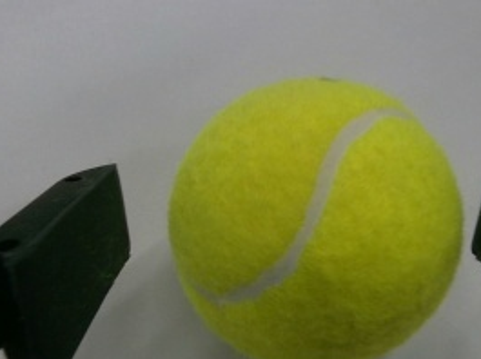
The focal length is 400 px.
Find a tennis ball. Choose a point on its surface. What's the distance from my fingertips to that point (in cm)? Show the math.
Where the fingertips would meet: at (292, 200), depth ≈ 10.8 cm
Tennis ball: at (316, 216), depth ≈ 6.3 cm
Ahead = object depth − fingertip depth = 6.3 − 10.8 = -4.5 cm
Right of the fingertips ≈ 0.2 cm
Down from the fingertips ≈ 0.4 cm
Straight-line distance = √(ahead² + right² + down²) = √((-4.5)² + 0.2² + 0.4²) = 4.5 cm
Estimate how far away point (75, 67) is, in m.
0.141
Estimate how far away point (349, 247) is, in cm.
6.3
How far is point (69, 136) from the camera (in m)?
0.131
